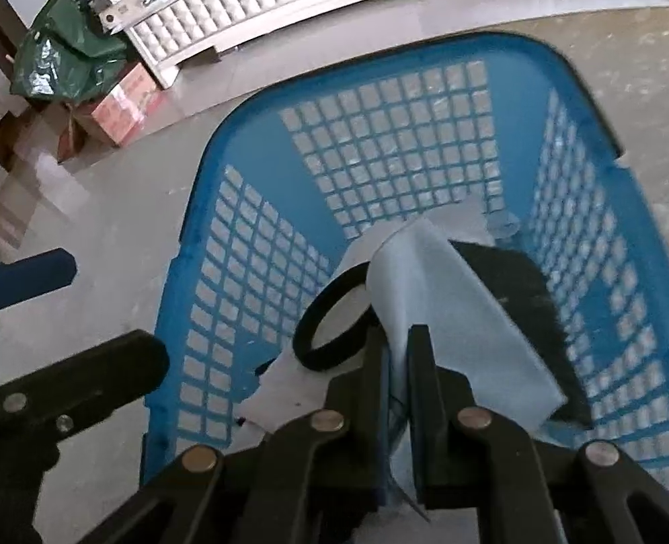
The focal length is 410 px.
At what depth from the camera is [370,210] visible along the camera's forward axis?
24.9 centimetres

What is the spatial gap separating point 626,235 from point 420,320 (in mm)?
76

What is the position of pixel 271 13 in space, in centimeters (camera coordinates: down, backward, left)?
(-93.2, -128.8, 26.5)

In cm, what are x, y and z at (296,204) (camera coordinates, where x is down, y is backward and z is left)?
(-3.6, -22.0, 2.1)

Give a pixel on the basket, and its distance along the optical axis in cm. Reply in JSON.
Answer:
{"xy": [388, 129], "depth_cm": 21.1}

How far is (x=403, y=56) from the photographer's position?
0.570 ft

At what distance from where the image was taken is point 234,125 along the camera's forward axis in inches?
7.47

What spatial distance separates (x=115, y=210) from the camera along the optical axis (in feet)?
1.522

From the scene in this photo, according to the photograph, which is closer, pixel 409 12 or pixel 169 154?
pixel 169 154

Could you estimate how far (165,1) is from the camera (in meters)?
1.195

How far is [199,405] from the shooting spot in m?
0.142

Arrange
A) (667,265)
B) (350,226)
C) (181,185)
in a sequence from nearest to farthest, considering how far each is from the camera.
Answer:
1. (667,265)
2. (350,226)
3. (181,185)

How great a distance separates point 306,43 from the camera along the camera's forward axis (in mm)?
1278

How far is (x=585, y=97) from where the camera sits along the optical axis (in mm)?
137

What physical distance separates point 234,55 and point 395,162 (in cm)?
150.6

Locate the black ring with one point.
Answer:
(331,327)

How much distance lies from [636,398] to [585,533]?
8.4 centimetres

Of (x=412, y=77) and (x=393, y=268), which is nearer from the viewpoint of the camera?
(x=393, y=268)

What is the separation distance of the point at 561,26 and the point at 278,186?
0.365 m

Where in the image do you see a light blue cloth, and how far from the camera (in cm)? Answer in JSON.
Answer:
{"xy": [459, 312], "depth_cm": 12.9}
